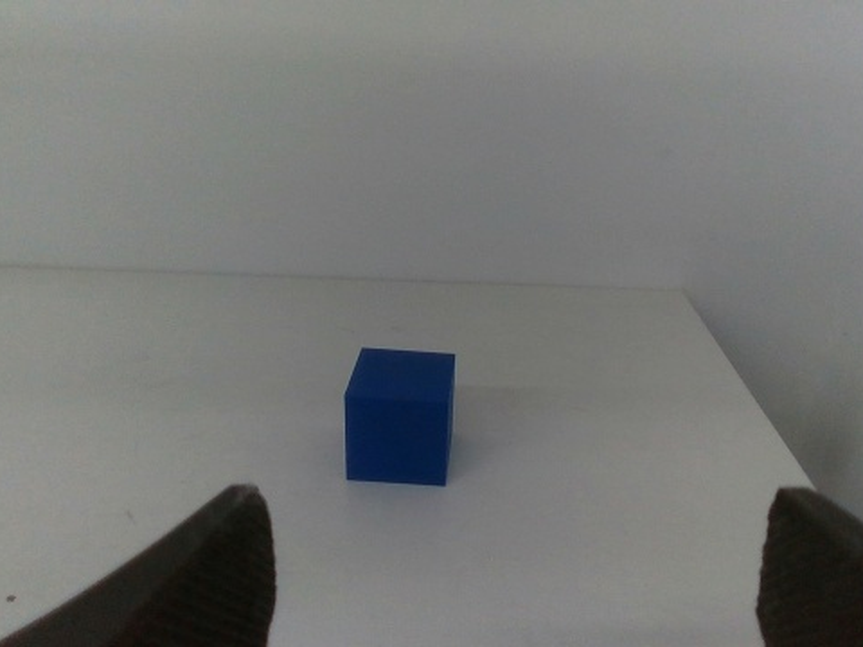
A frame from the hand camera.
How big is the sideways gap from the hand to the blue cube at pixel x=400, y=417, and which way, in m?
left by 0.05 meters
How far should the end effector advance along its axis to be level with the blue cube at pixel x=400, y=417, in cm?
around 26 centimeters
